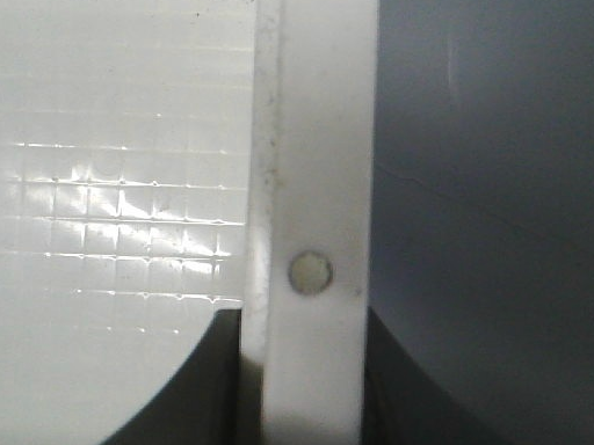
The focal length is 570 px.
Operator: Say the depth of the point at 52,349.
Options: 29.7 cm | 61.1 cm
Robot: 29.7 cm
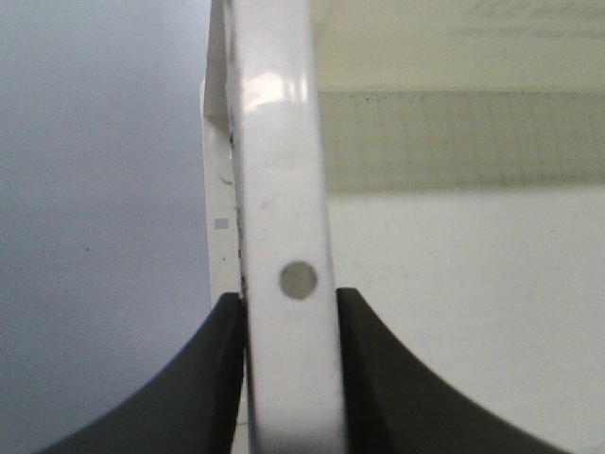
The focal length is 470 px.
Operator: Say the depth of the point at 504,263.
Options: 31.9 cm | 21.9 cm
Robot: 31.9 cm
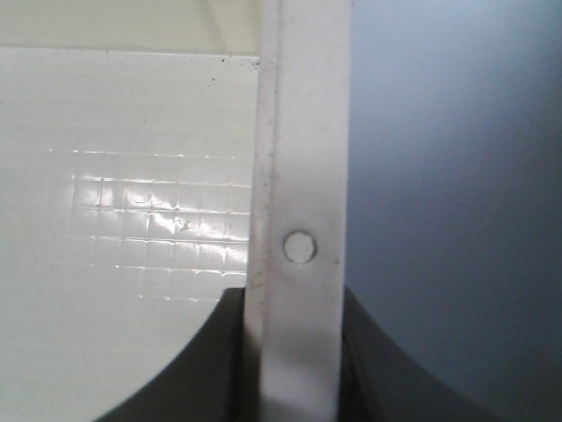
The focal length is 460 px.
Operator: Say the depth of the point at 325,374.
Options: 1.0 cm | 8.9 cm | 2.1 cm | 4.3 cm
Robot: 8.9 cm
